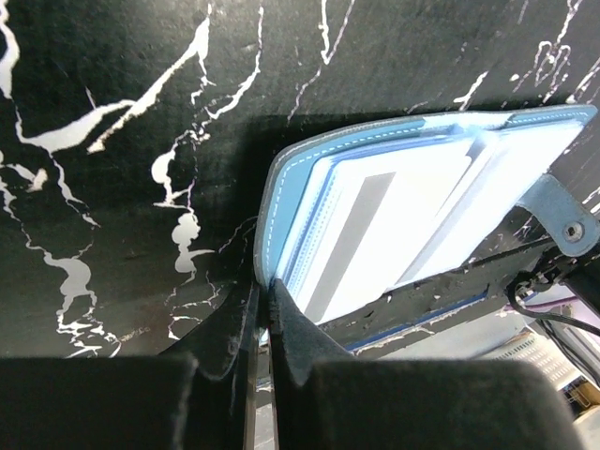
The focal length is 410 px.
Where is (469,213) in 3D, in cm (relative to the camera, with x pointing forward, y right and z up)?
(18.5, 7.4, 0.5)

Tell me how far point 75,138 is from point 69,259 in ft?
0.128

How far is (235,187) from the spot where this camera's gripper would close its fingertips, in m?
0.045

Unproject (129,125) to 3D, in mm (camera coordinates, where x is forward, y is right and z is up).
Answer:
(85, -37, 21)

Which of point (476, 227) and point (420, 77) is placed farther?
point (476, 227)

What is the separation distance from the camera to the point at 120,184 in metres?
0.095

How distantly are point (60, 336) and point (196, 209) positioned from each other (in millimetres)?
65

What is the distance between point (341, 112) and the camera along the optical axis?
0.374ft

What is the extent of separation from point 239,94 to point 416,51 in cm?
5.1

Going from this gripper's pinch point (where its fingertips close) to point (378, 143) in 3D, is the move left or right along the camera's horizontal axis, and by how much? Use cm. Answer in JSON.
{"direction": "right", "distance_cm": 3.7}

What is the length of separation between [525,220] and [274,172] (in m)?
0.231

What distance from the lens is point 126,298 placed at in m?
0.129

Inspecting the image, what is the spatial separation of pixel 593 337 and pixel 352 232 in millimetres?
745

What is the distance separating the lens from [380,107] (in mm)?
120

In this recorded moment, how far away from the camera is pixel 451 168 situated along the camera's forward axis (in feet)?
0.478

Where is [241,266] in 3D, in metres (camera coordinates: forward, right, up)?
(0.148, -0.022, -0.015)

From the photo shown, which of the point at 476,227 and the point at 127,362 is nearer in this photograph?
the point at 127,362

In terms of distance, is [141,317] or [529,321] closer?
[141,317]

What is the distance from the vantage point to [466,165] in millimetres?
150

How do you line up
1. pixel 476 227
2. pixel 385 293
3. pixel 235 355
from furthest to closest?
pixel 385 293, pixel 476 227, pixel 235 355

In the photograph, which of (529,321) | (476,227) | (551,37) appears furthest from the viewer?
(529,321)

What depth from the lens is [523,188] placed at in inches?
7.81

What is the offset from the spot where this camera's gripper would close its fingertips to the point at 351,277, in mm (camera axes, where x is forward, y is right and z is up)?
(16, 34, -2)

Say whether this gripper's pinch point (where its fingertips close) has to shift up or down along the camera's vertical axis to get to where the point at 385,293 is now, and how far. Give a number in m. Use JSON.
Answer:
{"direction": "down", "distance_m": 0.024}

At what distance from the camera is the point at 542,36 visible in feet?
0.437

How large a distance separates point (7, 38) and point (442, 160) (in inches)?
4.81

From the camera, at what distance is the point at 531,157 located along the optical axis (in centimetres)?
17.5
